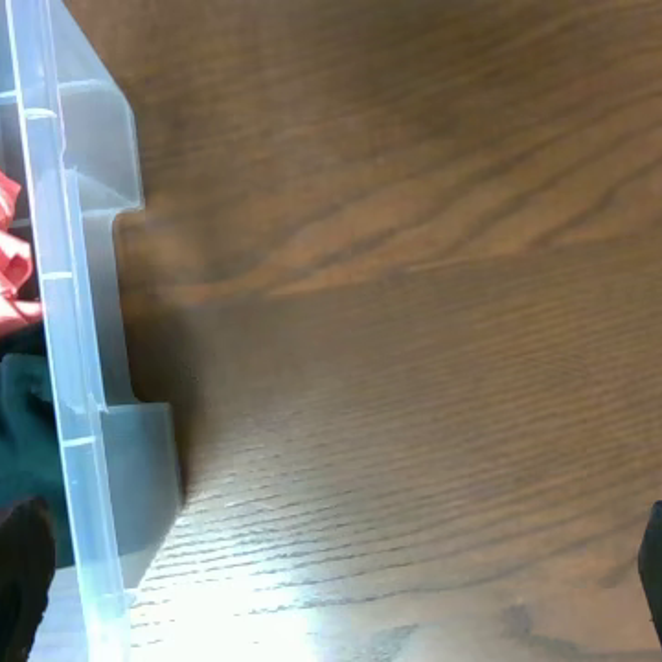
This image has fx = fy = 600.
### how far is the container at (34, 48) off the gripper line vertically in the hand cam
[inches] Reply in plain English.
Estimate: 2.9 inches up.

### Lateral shift needed to align the end effector with the container at (34, 48) in inches? Reply in plain English.
About 3.9 inches left.

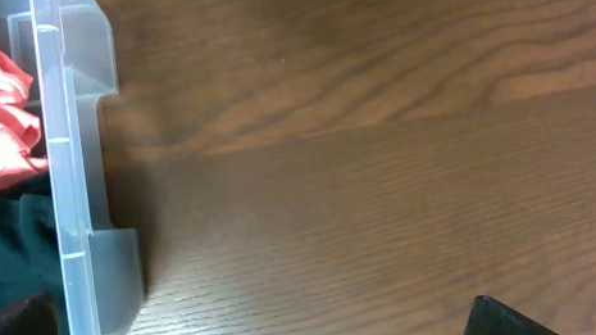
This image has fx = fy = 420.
### Lateral shift needed to align the end effector with the black garment at (0, 223) in inches? Reply in plain English.
About 5.8 inches left.

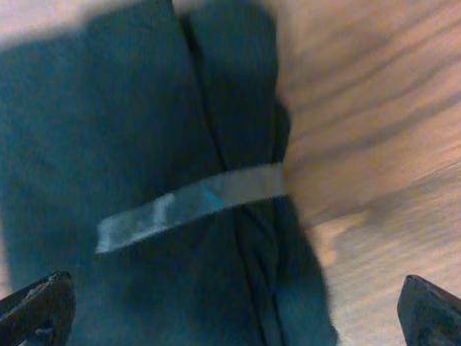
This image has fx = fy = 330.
### Lateral shift needed to align the end effector with the teal garment at (128, 106) in inches? Reply in plain English.
About 2.1 inches left.

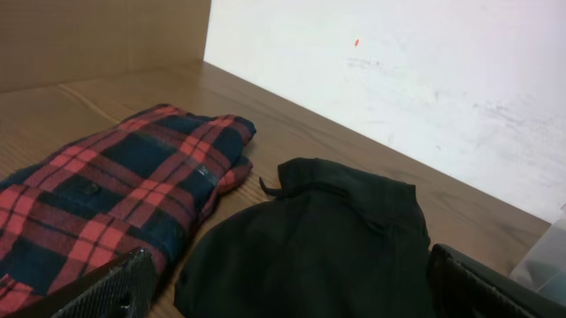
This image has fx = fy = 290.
### Lateral shift needed to align the end effector with the teal garment at (319, 254) in inches? Reply in plain English.
About 1.2 inches right.

